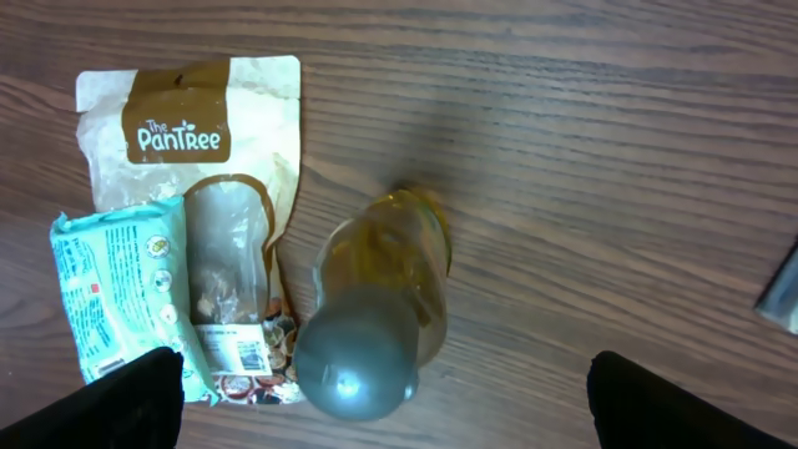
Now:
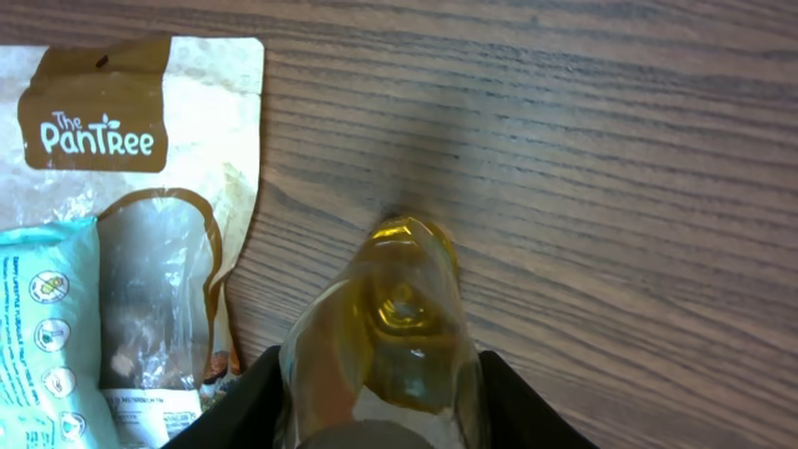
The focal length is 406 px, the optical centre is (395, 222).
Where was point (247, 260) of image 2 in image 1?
[292, 228]
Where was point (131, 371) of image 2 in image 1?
[212, 311]
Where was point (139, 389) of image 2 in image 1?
[218, 325]
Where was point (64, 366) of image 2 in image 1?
[171, 302]
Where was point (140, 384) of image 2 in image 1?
[219, 321]
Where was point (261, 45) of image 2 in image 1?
[297, 61]
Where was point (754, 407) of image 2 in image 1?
[696, 331]
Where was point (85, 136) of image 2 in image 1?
[169, 137]
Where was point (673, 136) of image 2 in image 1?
[623, 117]
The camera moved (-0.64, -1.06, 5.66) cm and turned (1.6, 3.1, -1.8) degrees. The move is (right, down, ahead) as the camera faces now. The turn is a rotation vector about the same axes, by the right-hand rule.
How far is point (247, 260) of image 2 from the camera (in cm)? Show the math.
Same point in image 1: (292, 228)
Lens distortion: small
With the camera's turn undone = (292, 228) rotated by (-1.6, -3.1, 1.8) degrees = (268, 236)
Disparity in y = 236 − 260 = -24 px
Pixels from centre = 236 − 222 = 14 px
Depth = (focal length × move down − pixels from centre × move ahead) / disparity = (406 × (-1.06) − 14 × 5.66) / (-24) = (-430.36 − 79.24) / (-24) = -509.6 / (-24) = 21.2 cm
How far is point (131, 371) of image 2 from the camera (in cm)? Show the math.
Same point in image 1: (212, 311)
Lens distortion: small
With the camera's turn undone = (212, 311) rotated by (-1.6, -3.1, 1.8) degrees = (181, 319)
Disparity in y = 319 − 371 = -52 px
Pixels from centre = 319 − 222 = 97 px
Depth = (focal length × move down − pixels from centre × move ahead) / disparity = (406 × (-1.06) − 97 × 5.66) / (-52) = (-430.36 − 549.02) / (-52) = -979.38 / (-52) = 18.8 cm
